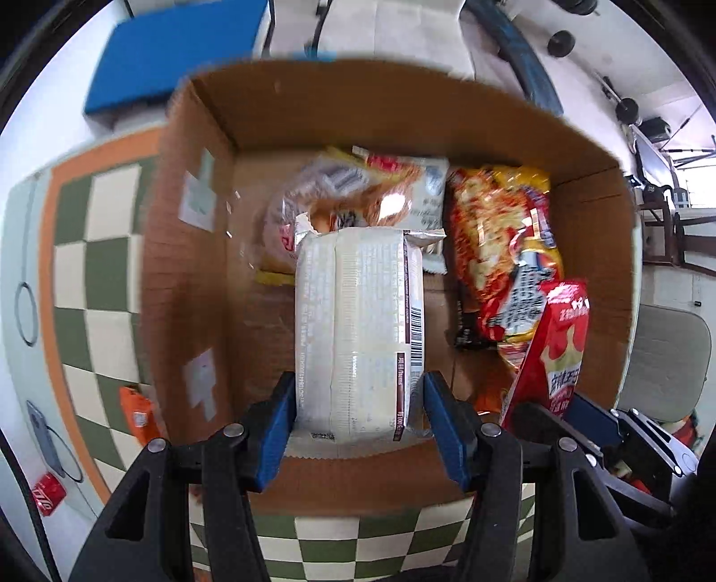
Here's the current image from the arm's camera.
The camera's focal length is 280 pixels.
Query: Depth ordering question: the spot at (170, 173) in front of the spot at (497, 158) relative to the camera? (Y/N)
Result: Y
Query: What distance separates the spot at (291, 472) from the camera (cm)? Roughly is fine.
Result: roughly 16 cm
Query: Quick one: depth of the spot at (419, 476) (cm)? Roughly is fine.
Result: roughly 16 cm
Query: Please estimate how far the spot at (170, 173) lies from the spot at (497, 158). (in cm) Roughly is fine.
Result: roughly 25 cm
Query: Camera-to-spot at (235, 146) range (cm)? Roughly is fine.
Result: roughly 19 cm
